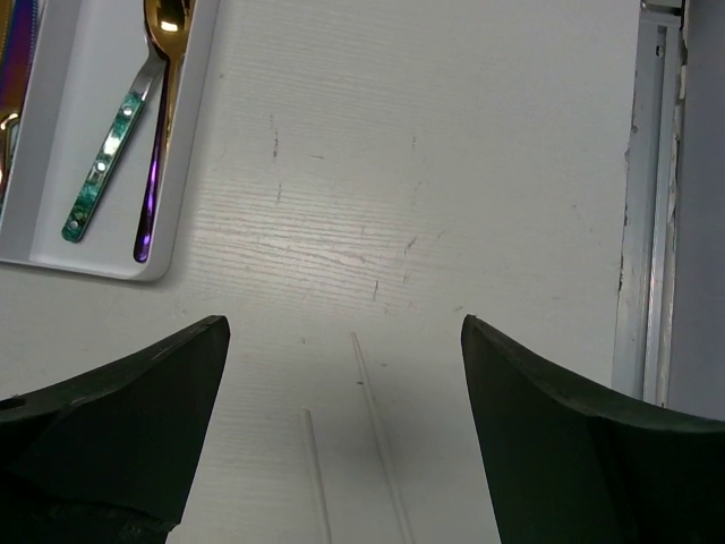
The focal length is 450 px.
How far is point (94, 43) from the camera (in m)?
0.33
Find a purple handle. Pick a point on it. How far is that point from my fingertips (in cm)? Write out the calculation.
Where the fingertips would meet: pixel (344, 328), depth ≈ 14.9 cm
Purple handle: pixel (142, 244), depth ≈ 32.4 cm
Forward = object depth − fingertip depth = 32.4 − 14.9 = 17.5 cm
Right of the fingertips ≈ -15.6 cm
Down from the fingertips ≈ -4.2 cm
Straight-line distance = √(forward² + right² + down²) = √(17.5² + (-15.6)² + (-4.2)²) = 23.8 cm
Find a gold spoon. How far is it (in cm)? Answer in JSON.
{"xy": [167, 16], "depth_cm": 31.4}
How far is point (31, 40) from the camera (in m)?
0.33
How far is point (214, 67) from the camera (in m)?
0.34
